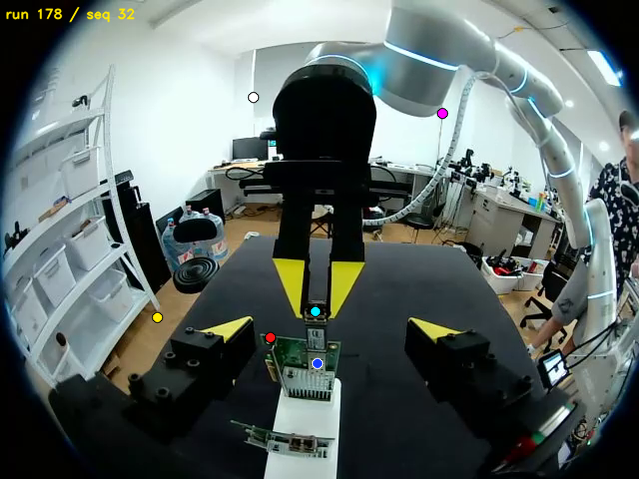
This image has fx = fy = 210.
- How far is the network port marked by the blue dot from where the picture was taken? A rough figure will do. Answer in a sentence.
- The range from the camera to the network port marked by the blue dot is 16 cm.
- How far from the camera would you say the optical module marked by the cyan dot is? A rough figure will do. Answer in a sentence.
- The distance between the camera and the optical module marked by the cyan dot comes out to 13 cm.
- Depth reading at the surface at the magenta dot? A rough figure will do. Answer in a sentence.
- The surface at the magenta dot appears at a camera distance of 222 cm.
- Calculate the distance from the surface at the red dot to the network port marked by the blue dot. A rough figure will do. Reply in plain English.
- Straight-line distance, the surface at the red dot to the network port marked by the blue dot: 5 cm.
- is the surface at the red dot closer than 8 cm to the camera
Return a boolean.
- false
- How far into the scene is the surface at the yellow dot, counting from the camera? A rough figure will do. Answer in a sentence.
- The camera sees the surface at the yellow dot at a depth of 110 cm.
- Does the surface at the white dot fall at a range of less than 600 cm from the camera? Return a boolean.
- true
